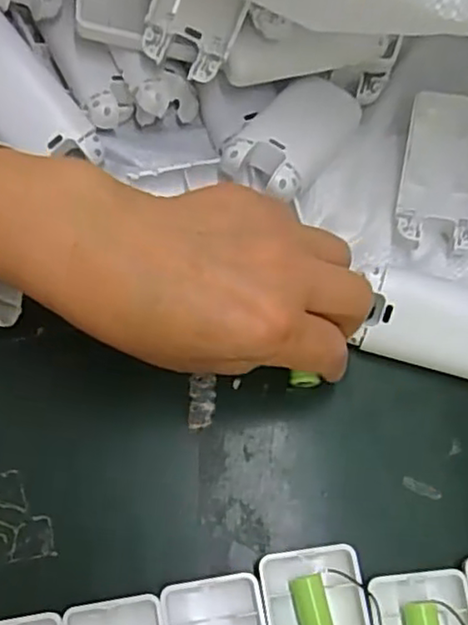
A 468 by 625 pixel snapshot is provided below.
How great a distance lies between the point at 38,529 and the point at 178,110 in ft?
0.792

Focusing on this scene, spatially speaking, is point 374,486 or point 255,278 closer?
point 255,278

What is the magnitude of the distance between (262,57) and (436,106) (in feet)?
0.334

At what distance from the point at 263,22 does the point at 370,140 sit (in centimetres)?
8.5

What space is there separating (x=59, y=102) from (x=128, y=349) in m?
0.165

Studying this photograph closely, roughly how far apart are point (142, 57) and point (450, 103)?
0.170 m

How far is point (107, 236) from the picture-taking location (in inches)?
9.81

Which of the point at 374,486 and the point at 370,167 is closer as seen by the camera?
the point at 374,486

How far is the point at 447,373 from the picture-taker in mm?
335

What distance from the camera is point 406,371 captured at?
0.337m

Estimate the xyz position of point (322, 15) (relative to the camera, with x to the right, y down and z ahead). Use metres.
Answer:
(0.037, -0.126, 0.305)

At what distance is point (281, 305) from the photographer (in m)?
0.257

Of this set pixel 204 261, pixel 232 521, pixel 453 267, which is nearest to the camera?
pixel 204 261

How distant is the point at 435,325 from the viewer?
32.8 centimetres

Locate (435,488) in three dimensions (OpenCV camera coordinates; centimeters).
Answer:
(9.9, 8.8, 31.7)

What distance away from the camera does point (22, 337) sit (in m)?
0.335

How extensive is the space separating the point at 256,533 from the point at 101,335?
0.126m

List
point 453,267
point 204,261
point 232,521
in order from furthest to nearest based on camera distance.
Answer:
1. point 453,267
2. point 232,521
3. point 204,261

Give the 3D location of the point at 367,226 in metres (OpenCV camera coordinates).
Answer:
(0.069, -0.043, 0.354)

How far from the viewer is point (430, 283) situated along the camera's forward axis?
1.074 feet

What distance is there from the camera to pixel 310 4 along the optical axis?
30.1 cm

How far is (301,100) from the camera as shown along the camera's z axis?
368mm

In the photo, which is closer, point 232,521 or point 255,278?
point 255,278
